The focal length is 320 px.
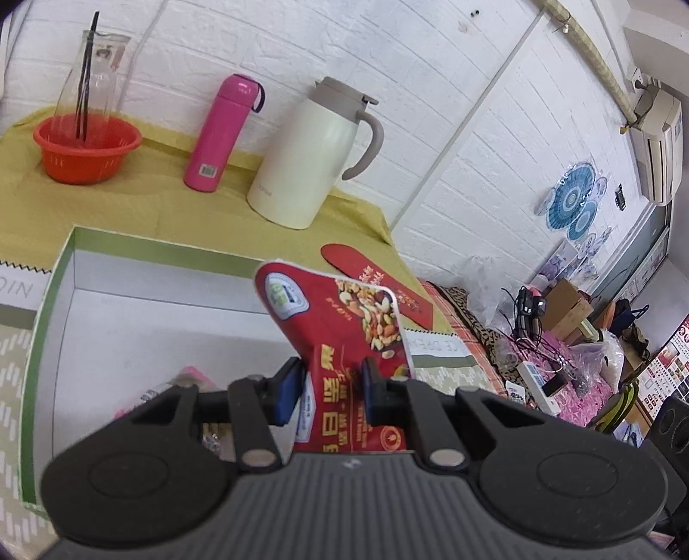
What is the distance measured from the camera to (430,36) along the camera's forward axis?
48.1cm

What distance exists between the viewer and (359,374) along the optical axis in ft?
0.430

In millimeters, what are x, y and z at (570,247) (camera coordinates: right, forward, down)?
(996, 1235, -179)

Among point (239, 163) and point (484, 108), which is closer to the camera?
point (239, 163)

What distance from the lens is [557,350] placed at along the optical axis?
105.7cm

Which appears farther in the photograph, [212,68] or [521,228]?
[521,228]

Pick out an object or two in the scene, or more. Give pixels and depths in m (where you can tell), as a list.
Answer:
- pink wrapped snack (185, 379)
- open green box (65, 276)
- red nut bag (345, 336): 0.141 m

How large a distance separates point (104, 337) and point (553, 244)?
1.445 m

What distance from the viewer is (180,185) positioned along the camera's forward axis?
1.473ft

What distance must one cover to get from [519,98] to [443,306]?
596mm

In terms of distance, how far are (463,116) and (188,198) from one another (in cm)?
60.3

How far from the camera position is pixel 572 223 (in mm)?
1121

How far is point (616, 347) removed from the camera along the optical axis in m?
1.407

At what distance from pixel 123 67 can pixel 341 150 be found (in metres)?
0.414

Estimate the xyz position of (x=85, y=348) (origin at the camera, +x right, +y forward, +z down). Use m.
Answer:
(-0.210, 0.181, 0.048)

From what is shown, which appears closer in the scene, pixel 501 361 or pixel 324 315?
pixel 324 315

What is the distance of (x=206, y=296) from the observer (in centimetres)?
28.2

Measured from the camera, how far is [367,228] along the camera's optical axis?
709 mm
